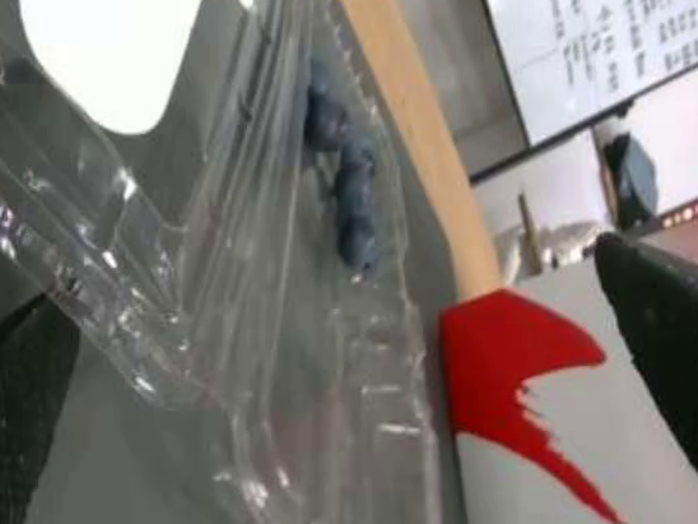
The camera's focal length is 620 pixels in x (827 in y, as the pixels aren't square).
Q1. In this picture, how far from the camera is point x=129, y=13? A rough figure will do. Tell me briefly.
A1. In camera coordinates, point x=129, y=13 has a depth of 0.18 metres.

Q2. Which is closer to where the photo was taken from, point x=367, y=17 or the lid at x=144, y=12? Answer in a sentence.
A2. Measured from the camera, the closer of point x=367, y=17 and the lid at x=144, y=12 is the lid at x=144, y=12.

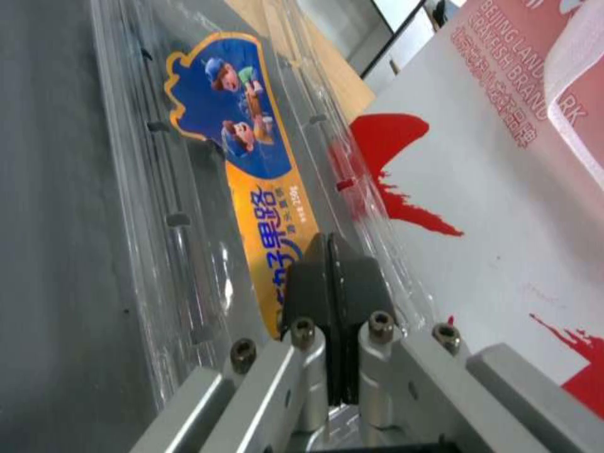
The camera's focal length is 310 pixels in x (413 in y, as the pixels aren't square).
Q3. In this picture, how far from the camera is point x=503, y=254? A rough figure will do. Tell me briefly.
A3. In camera coordinates, point x=503, y=254 has a depth of 0.20 metres.

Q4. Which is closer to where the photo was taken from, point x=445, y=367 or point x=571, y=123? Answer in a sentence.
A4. Measured from the camera, the closer of point x=445, y=367 and point x=571, y=123 is point x=445, y=367.

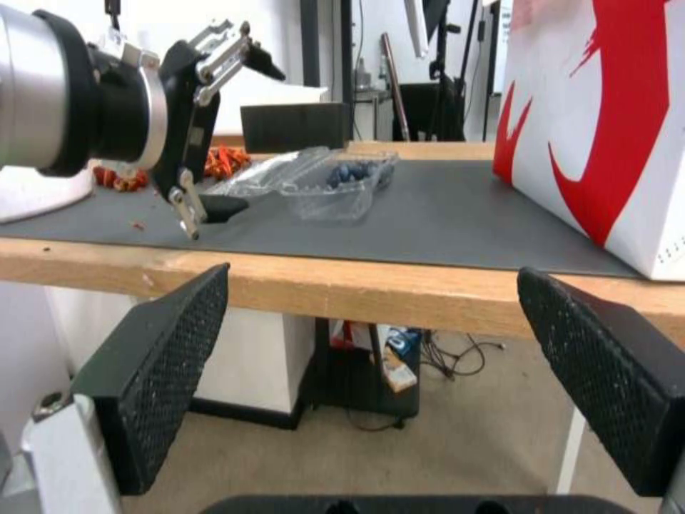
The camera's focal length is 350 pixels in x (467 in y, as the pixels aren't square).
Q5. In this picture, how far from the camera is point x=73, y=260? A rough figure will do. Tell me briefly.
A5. In camera coordinates, point x=73, y=260 has a depth of 0.31 metres.

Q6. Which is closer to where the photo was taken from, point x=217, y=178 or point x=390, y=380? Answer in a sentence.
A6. Measured from the camera, the closer of point x=217, y=178 and point x=390, y=380 is point x=217, y=178.

